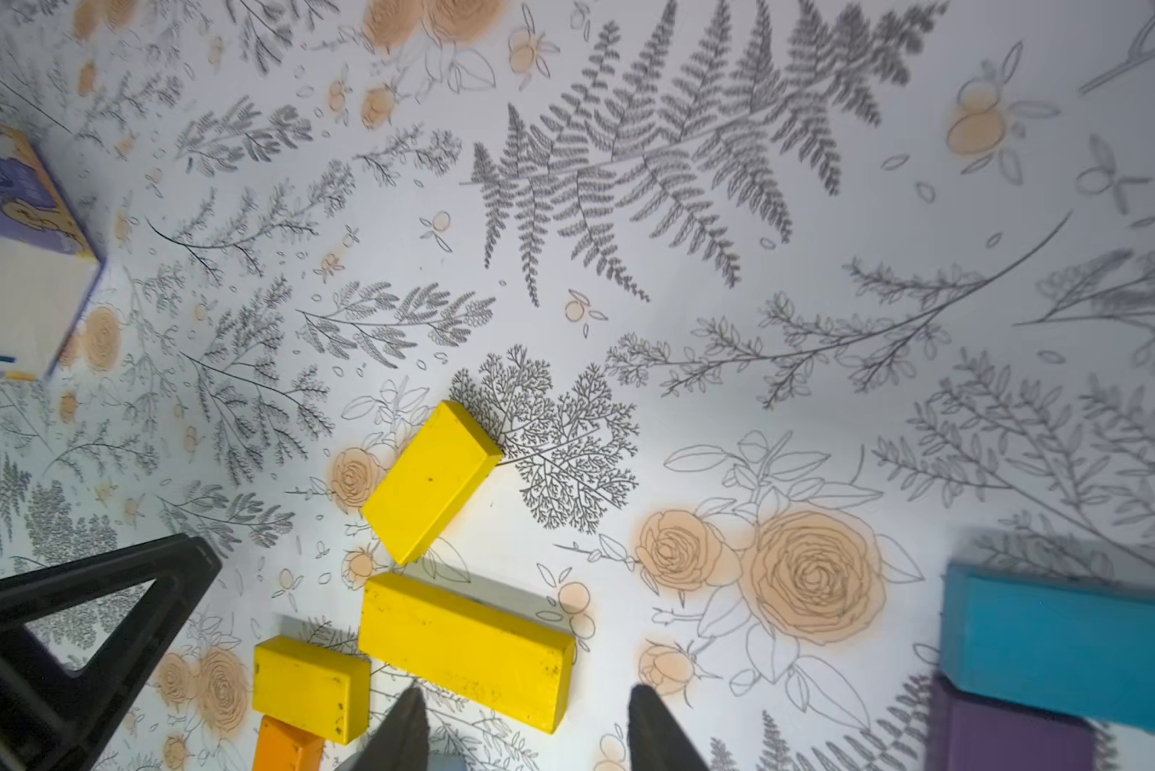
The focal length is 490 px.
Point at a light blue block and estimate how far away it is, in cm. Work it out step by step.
Location: (1078, 650)
Endpoints: (1064, 712), (1089, 588)
Size in pixels = sqrt((1089 - 1064)**2 + (712 - 588)**2) = 126 px
Real size ~ 2.9 cm
Distance = focal length * real size / size in pixels = 490 * 2.9 / 126 = 11.3 cm
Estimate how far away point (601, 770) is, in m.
0.177
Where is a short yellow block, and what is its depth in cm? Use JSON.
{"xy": [309, 680], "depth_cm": 21.6}
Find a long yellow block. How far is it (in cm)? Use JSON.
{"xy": [463, 644], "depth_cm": 18.4}
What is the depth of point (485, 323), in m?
0.197
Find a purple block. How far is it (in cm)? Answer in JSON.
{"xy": [1011, 759], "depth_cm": 12.2}
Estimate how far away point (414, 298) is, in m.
0.211
